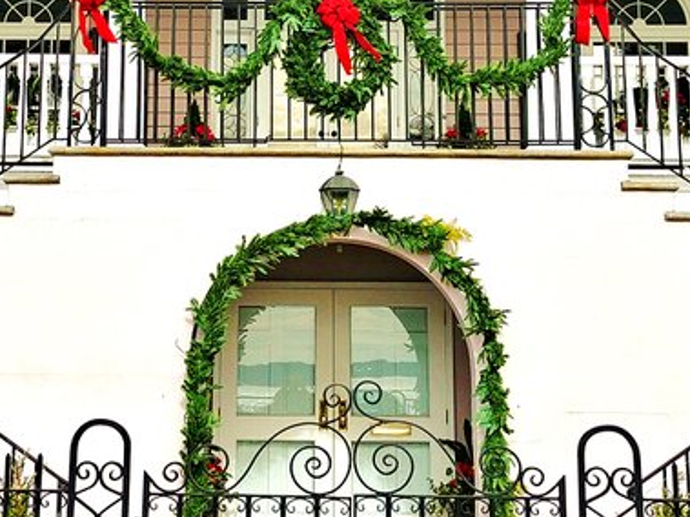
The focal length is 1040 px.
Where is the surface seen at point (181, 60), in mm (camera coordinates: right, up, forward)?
(-1228, 1479, 7681)

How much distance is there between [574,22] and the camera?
7.98m

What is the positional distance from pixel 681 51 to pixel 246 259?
7712mm

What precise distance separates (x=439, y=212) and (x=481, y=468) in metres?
1.78

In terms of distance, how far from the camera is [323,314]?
378 inches

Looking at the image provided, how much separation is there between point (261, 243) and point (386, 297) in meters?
2.69

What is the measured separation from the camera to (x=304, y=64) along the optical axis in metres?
7.53

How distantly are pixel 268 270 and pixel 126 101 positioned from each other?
106 inches

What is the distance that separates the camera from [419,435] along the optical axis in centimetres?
964

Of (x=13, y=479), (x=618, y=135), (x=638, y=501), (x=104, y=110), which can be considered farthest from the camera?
(x=618, y=135)

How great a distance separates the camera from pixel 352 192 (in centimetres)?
714

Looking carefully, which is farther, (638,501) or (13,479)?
(13,479)

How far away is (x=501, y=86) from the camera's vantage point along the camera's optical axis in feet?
25.2

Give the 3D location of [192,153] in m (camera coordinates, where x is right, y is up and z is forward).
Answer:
(-1.10, 0.75, 7.38)

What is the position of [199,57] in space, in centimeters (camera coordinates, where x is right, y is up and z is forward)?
(-176, 242, 1235)

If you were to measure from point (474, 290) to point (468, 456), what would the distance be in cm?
168

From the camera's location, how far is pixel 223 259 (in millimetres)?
7228

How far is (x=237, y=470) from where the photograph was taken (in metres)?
9.61

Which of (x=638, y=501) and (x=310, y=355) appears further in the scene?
(x=310, y=355)

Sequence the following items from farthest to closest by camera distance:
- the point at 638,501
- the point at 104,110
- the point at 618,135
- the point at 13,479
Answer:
the point at 618,135 > the point at 104,110 > the point at 13,479 > the point at 638,501

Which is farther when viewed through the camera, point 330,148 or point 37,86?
point 37,86

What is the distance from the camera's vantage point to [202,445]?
7.00 m

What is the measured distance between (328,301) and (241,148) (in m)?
2.60
